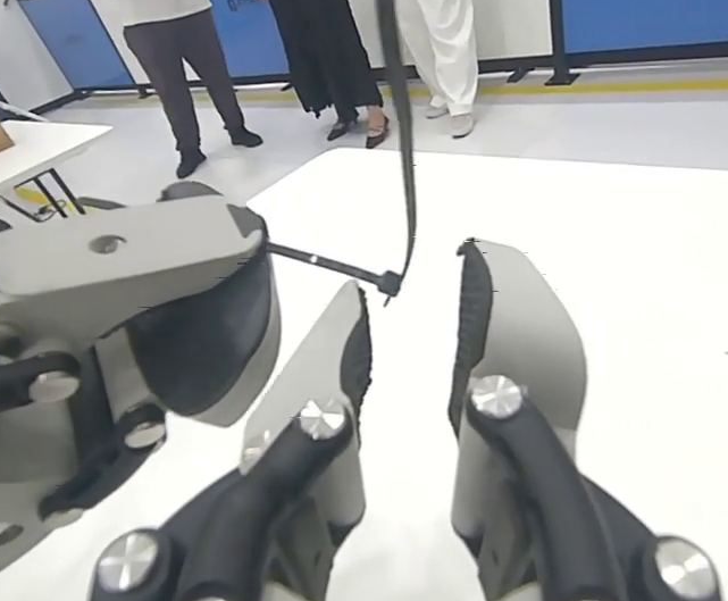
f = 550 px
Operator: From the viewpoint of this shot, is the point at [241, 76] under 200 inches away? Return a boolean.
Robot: True
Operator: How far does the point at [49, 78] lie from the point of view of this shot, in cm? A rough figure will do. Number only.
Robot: 439
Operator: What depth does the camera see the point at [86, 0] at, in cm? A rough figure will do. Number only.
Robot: 377
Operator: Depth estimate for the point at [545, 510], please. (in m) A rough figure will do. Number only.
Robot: 0.07
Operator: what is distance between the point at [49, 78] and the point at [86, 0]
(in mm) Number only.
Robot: 907
